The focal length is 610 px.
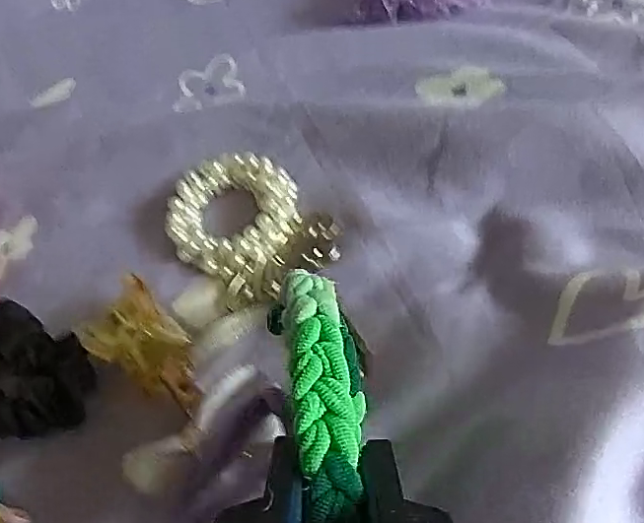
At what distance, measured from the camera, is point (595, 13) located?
30.2cm

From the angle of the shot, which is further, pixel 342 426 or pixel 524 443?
pixel 524 443

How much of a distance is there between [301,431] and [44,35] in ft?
1.590

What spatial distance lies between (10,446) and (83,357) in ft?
0.163

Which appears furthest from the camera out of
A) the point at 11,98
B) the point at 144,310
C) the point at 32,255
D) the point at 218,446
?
the point at 11,98

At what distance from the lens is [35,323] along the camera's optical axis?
226 mm

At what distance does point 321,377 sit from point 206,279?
0.132 m

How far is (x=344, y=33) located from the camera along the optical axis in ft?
1.084

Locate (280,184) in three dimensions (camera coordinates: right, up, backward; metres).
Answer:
(-0.017, 0.031, -0.243)

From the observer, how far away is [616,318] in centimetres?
15.1

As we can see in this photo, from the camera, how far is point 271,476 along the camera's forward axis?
0.338 feet

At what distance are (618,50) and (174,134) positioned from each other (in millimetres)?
232

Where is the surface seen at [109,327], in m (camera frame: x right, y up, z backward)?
(-0.074, -0.022, -0.203)

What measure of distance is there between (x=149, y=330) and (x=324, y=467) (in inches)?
4.47

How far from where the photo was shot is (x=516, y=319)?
0.178 metres

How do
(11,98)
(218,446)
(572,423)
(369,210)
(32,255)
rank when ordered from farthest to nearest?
(11,98) → (32,255) → (369,210) → (218,446) → (572,423)

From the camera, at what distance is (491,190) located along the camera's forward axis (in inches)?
8.58

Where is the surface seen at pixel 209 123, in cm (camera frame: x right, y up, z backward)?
(-5.7, 7.1, -30.2)

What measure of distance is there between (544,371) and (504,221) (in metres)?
0.074

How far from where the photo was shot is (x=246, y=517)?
0.092 m

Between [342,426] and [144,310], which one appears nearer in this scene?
[342,426]

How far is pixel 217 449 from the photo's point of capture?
5.93 inches
